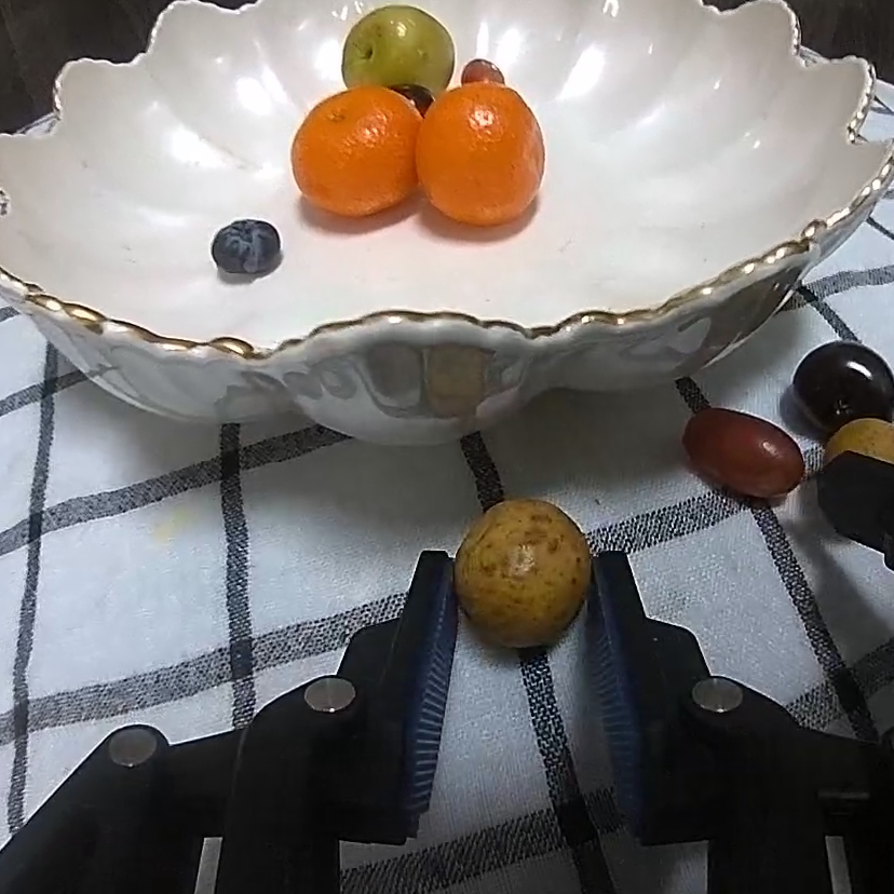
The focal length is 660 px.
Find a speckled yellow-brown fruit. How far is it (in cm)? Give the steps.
Position in the image: (520, 571)
Opposite edges: (454, 573), (591, 573)
Apparent span = 591 − 454 = 137 px
Actual span ≈ 2.5 cm
Depth = focal length × actual span / apparent span = 660 × 2.5 / 137 = 12.0 cm
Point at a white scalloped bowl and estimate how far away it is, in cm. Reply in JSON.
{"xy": [422, 326], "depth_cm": 8.7}
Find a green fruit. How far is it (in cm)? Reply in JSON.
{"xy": [397, 44], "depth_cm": 23.3}
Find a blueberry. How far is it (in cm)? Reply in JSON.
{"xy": [247, 248], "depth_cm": 18.7}
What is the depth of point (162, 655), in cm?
12.3
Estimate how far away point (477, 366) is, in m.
0.096
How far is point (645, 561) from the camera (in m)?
0.141
